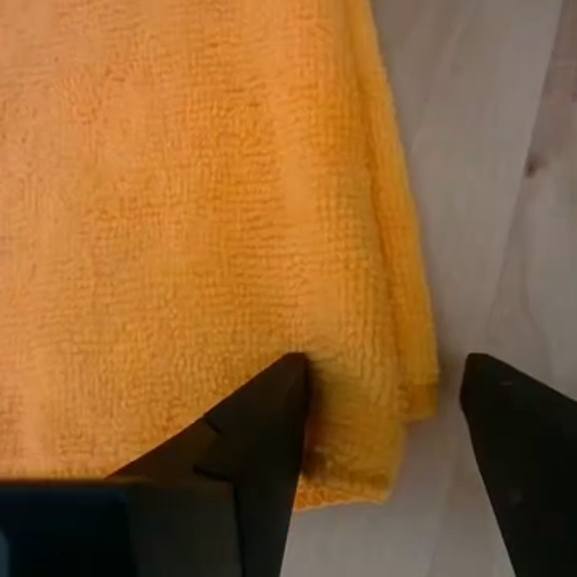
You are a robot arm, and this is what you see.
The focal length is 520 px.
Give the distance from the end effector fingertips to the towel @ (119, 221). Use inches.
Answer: Roughly 2.6in.
